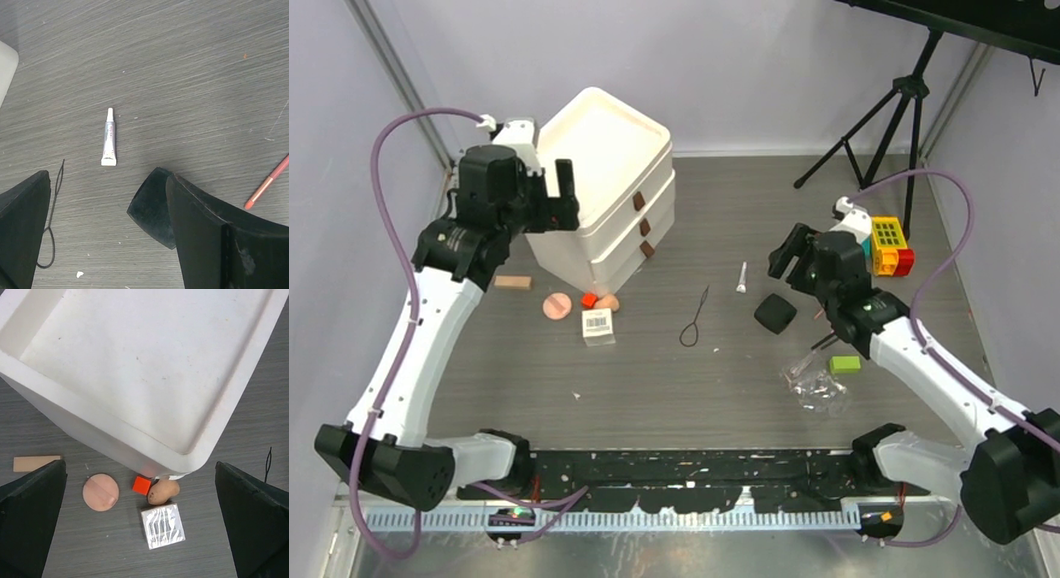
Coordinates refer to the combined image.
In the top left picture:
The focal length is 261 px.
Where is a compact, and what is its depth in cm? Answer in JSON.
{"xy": [149, 208], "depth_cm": 27.7}
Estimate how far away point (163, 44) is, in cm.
31.6
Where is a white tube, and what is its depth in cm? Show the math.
Position in the image: (108, 137)
Endpoints: (108, 108), (108, 165)
Size in pixels = 165 - 108 = 57 px
Physical size ~ 7.1 cm
Depth = focal length * physical size / size in pixels = 261 * 7.1 / 57 = 32.5 cm
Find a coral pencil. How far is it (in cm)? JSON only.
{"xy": [285, 165], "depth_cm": 24.7}
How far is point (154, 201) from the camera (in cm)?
27.5
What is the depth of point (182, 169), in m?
0.29
